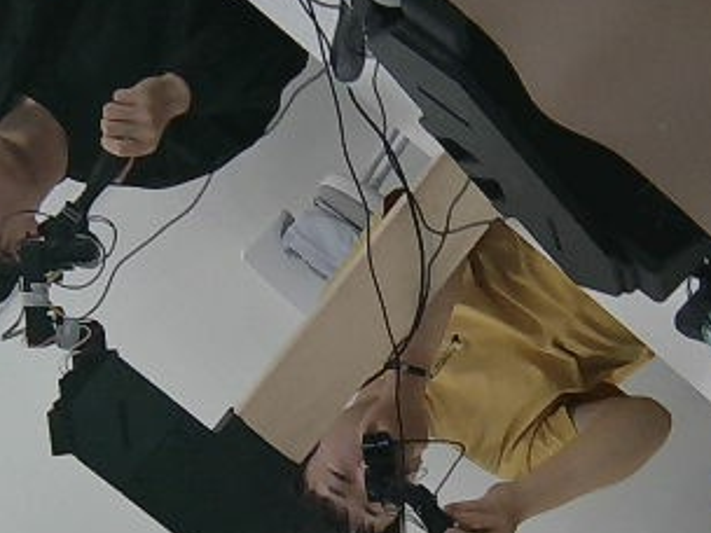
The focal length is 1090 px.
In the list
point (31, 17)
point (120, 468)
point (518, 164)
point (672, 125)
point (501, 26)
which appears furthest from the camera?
point (31, 17)

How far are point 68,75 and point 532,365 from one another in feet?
2.656

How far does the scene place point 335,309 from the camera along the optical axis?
4.097 feet

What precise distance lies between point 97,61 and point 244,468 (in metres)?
0.686

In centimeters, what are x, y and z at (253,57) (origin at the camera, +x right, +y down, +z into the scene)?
(-14.2, -29.0, 155.6)

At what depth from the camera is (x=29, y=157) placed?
5.238 ft

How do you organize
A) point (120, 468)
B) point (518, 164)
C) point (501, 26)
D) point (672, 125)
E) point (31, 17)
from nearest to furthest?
point (672, 125) < point (501, 26) < point (518, 164) < point (120, 468) < point (31, 17)

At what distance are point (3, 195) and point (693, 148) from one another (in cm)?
117.6

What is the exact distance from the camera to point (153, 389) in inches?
47.84

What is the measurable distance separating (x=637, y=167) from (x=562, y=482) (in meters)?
0.953

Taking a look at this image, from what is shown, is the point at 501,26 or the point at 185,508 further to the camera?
the point at 185,508

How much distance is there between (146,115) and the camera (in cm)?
141.0

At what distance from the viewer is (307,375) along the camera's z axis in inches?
48.85

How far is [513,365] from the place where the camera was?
1664 millimetres

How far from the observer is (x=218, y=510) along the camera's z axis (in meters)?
1.212

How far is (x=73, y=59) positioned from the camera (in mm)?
1608

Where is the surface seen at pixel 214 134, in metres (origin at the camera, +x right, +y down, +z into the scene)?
(-0.204, -0.189, 1.595)

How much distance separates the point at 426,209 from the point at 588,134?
59.3cm

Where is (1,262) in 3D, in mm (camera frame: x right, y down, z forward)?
(-513, -5, 1577)

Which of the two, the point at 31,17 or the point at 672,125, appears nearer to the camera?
the point at 672,125

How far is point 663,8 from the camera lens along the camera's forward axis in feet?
1.678

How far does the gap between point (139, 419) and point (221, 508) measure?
0.137 m
